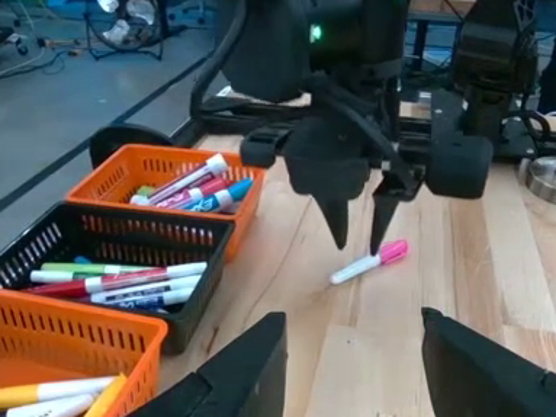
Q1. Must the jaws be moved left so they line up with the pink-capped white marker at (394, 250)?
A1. no

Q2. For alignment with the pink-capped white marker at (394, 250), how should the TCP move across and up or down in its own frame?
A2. Go 5.9cm right and 8.4cm down.

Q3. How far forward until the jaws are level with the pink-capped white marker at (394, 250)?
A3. Roughly 29.9cm ahead of the tips.

